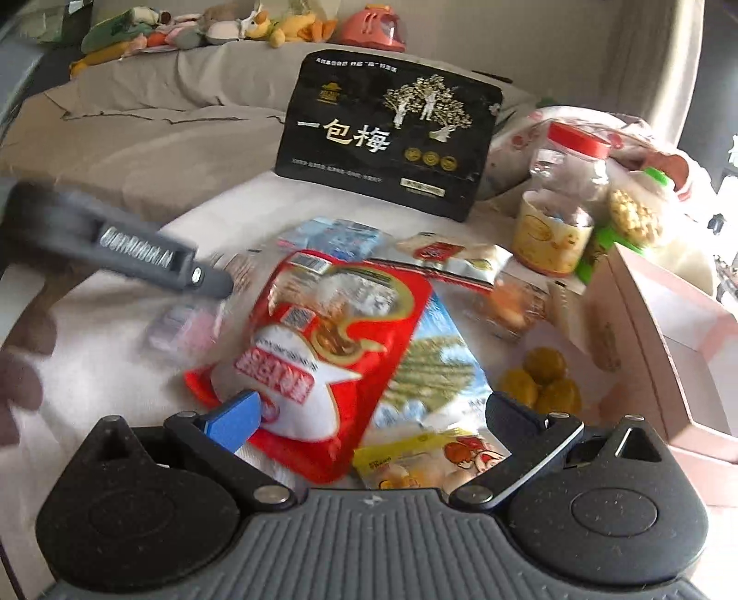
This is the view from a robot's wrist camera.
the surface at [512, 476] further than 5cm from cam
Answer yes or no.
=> yes
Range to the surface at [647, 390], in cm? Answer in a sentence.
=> The surface at [647, 390] sits 14.0cm from the camera.
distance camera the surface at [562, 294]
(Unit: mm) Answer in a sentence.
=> In camera coordinates, the surface at [562, 294] has a depth of 255mm.
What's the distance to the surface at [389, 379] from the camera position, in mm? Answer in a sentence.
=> From where the picture was taken, the surface at [389, 379] is about 164mm away.
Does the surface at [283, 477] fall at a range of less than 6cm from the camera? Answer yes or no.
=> no
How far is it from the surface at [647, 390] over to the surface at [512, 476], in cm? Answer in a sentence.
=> As the crow flies, the surface at [647, 390] to the surface at [512, 476] is 14.6cm.
